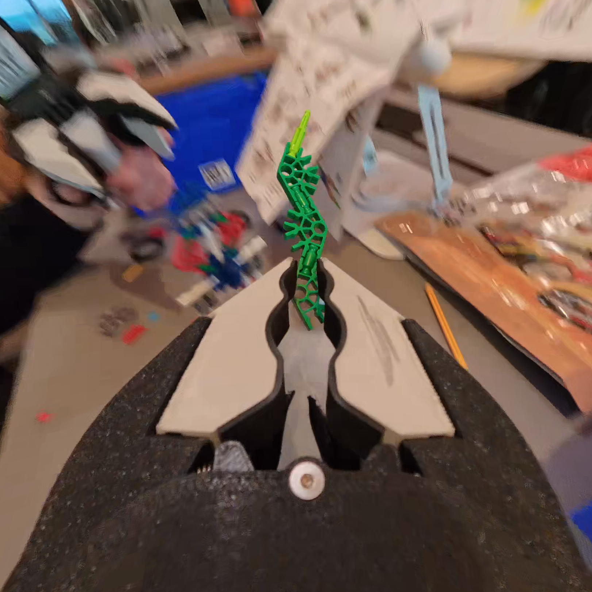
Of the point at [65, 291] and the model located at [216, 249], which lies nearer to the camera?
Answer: It's the model located at [216, 249].
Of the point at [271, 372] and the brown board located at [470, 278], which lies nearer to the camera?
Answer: It's the point at [271, 372].
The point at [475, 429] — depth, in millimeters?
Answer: It's about 62 mm away.
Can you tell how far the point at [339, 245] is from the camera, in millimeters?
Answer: Approximately 345 mm.
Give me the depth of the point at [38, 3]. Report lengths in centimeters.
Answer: The camera is 409.5 cm from the point at [38, 3].
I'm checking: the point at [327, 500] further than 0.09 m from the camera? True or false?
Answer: False.
